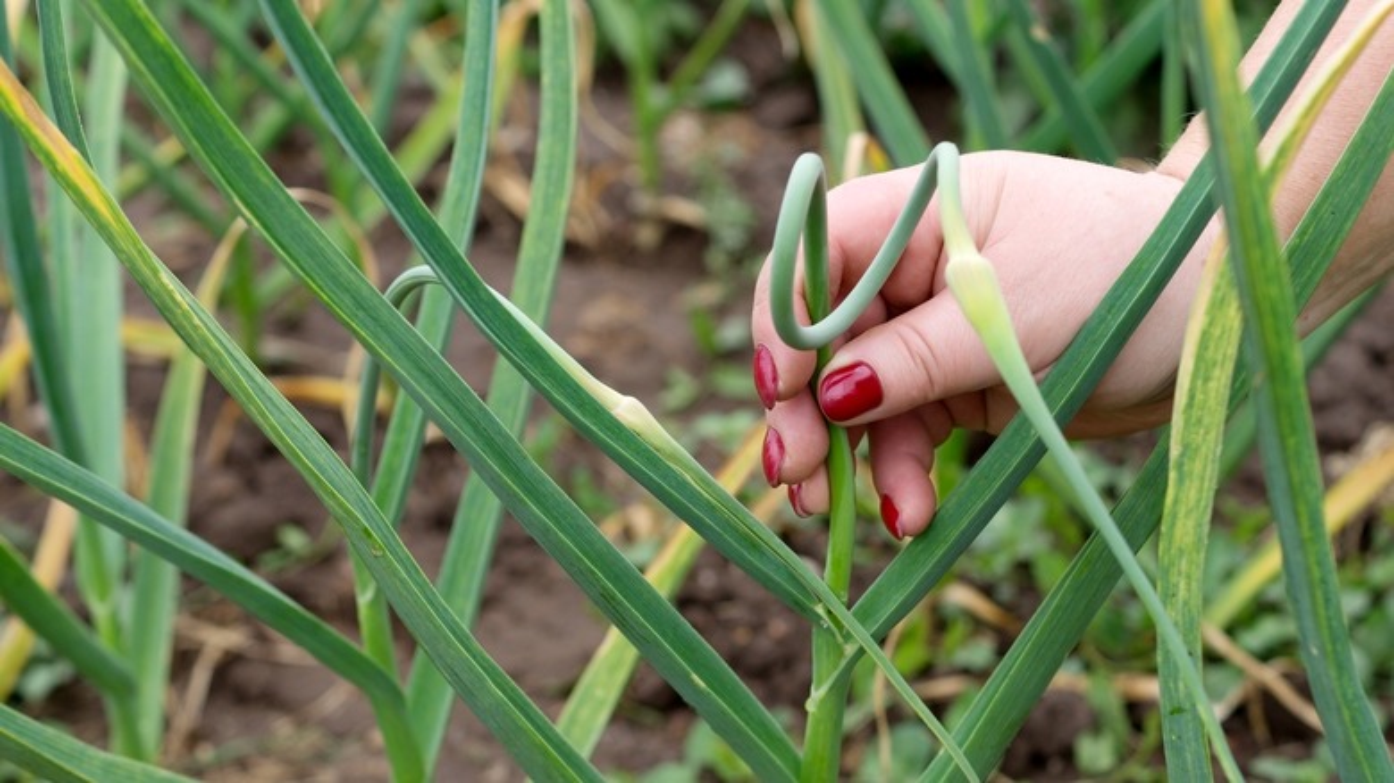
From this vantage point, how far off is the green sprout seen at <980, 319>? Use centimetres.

78.7 centimetres

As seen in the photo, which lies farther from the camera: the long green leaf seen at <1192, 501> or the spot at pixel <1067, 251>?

the spot at pixel <1067, 251>

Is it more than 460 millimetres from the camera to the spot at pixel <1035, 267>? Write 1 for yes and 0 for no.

1

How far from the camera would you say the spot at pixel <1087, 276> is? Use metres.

1.013 metres

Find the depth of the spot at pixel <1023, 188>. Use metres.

1.037 metres

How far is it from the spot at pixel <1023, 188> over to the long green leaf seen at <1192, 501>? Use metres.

0.238 metres

